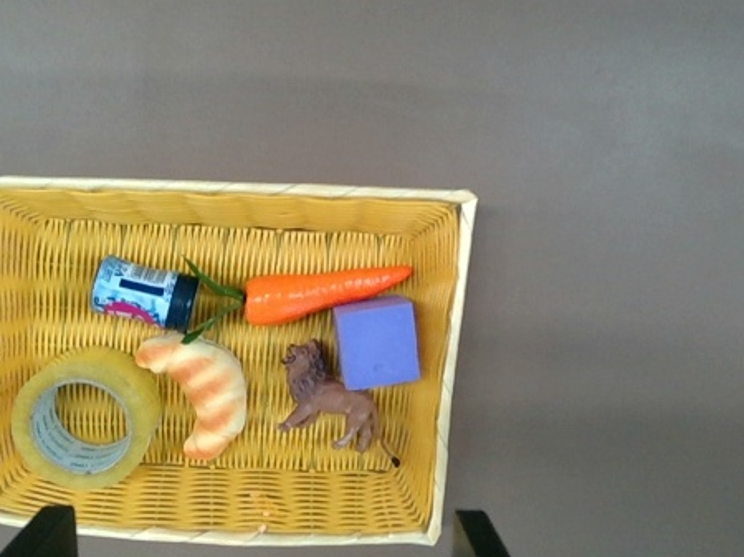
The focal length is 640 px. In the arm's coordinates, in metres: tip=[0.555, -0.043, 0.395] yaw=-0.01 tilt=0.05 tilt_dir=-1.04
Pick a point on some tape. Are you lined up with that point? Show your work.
Tape: at (68, 461)
Spot straight below the gripper: (284, 297)
Error right in the image ≈ -0.185 m
Error up in the image ≈ -0.139 m
Image right, in the arm's axes = (cos(yaw), sin(yaw)) = (cos(-0.01), sin(-0.01)) = (1.000, -0.010)
Image up, in the arm's axes = (-sin(yaw), cos(yaw)) = (0.010, 1.000)
Move = error right · image right + error up · image up = -0.185 · (1.000, -0.010) + (-0.139) · (0.010, 1.000) = (-0.186, -0.137) m
Goal = tip + move = (0.555, -0.043) + (-0.186, -0.137) = (0.369, -0.180) m
Length of the move = √((-0.186)² + (-0.137)²) = 0.231 m
Lined up (within 0.02 m)? 0.231 ≥ 0.02, so no
